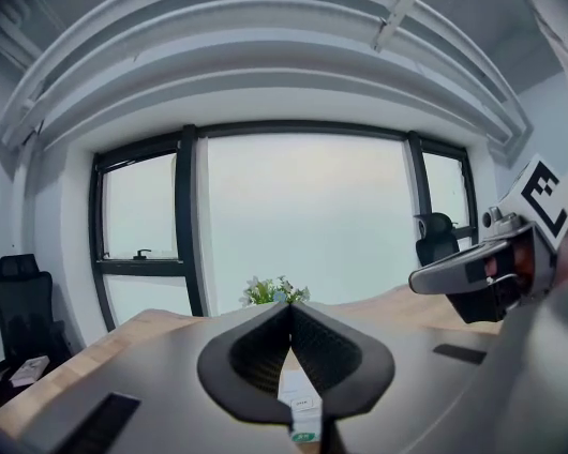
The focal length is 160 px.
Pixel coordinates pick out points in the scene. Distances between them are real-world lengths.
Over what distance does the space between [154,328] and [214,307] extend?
50.5 cm

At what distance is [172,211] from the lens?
94.2 centimetres

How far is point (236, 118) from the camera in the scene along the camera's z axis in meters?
0.883

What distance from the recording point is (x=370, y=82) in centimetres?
69.3

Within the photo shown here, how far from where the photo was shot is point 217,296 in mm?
981

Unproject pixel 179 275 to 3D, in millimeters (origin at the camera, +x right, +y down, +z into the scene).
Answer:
(-659, 309, 903)

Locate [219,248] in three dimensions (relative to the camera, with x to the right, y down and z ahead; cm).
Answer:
(-41.0, 13.9, 98.1)

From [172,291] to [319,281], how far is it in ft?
3.281

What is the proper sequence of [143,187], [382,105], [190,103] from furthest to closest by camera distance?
[143,187] → [382,105] → [190,103]

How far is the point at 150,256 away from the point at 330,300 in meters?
1.284

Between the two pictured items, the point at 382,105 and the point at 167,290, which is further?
the point at 167,290

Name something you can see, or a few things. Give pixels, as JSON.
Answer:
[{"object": "pack", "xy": [301, 402]}]

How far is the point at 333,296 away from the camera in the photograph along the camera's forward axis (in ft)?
3.360

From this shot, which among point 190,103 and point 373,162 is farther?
point 373,162

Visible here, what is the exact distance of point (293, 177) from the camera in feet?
3.291

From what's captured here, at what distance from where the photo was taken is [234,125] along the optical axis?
924 millimetres

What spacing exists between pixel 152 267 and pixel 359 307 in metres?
1.229

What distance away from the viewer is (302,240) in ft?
3.311
